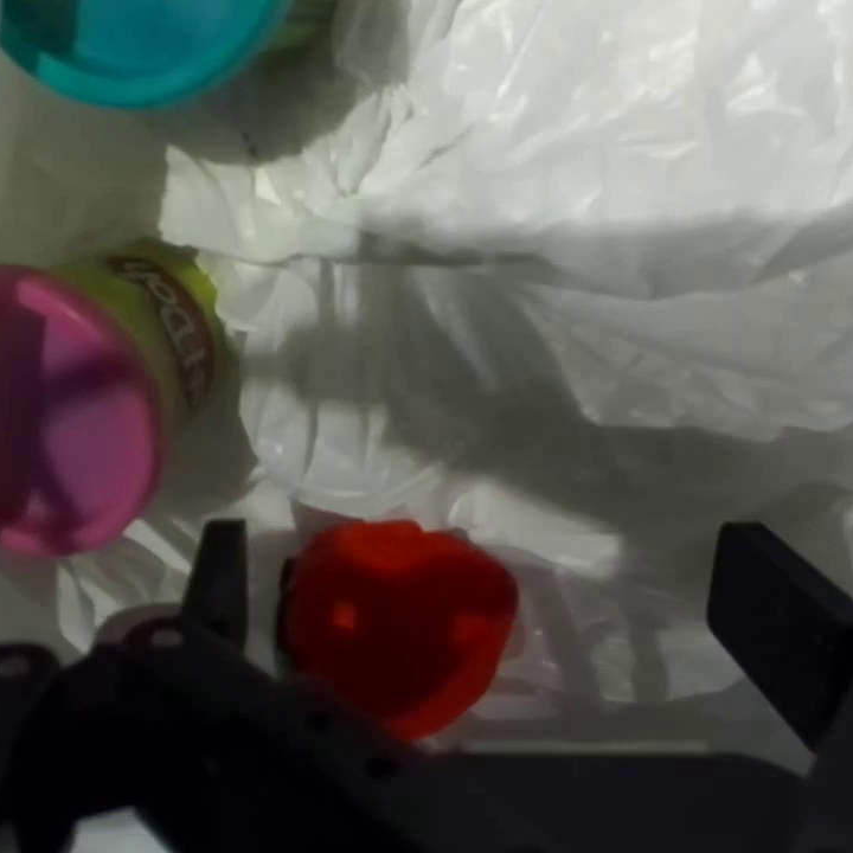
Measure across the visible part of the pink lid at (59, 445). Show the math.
Physical span ≈ 4.7 cm
Edges: (59, 282), (59, 555)
Apparent span = 555 - 282 = 273 px
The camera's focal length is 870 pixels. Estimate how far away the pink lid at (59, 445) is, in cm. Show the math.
Depth = focal length × physical span / apparent span = 870 × 4.7 / 273 = 15.0 cm
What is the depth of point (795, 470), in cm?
15.7
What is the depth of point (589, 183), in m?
0.15
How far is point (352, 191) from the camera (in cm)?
15.4
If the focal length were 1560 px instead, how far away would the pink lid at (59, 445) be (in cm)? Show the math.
Depth = focal length × physical span / apparent span = 1560 × 4.7 / 273 = 26.9 cm
